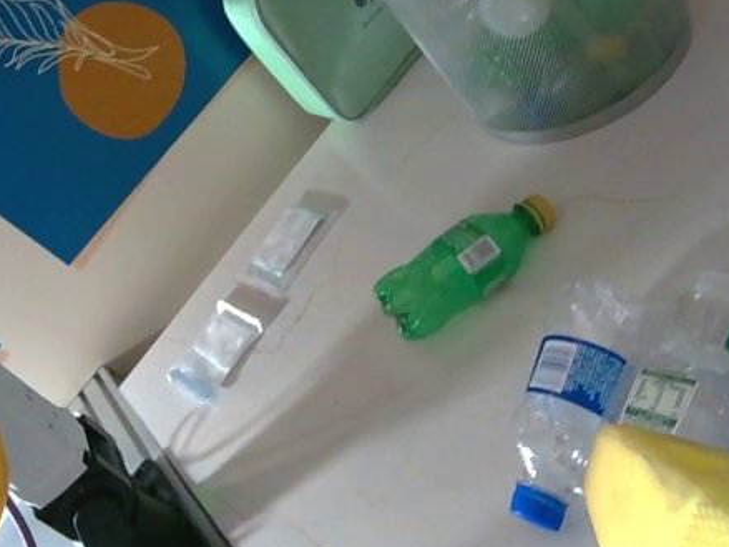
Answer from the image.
From the camera's view, which side of the green bottle at column 477, row 255 should I push, right or left, to slide it toward the green-and-white label at column 661, row 394?
Left.

Suppose the green bottle at column 477, row 255 stays put and the green-and-white label at column 661, row 394 is blown toward it. Would the green-and-white label at column 661, row 394 drift to the right in the photo?
No.

With y measured downward from the top of the image, whose center has the higher y number, the green bottle at column 477, row 255 or the green-and-white label at column 661, row 394?
The green-and-white label.

After rotating the image 180 degrees, would the green bottle at column 477, row 255 be shown lower than the green-and-white label at column 661, row 394?
Yes.

